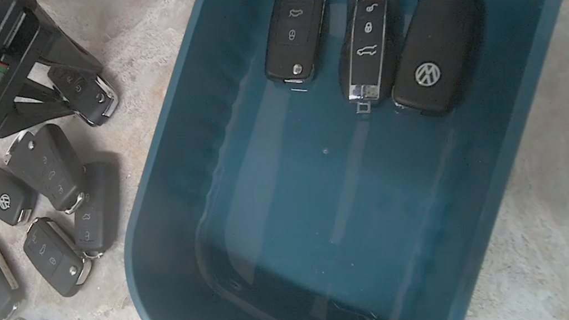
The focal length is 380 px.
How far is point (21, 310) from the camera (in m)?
0.332
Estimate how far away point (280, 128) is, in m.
0.254
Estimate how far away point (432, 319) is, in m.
0.170
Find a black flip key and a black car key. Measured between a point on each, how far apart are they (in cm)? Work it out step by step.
Black flip key: pixel (366, 62), depth ≈ 21.9 cm
Black car key: pixel (296, 27), depth ≈ 24.1 cm
Difference in the image plane ≈ 4.6 cm
Depth difference = 24.1 − 21.9 = 2.2 cm
Total distance = √(difference in the image plane² + depth difference²) = √(4.6² + 2.2²) = 5.1 cm
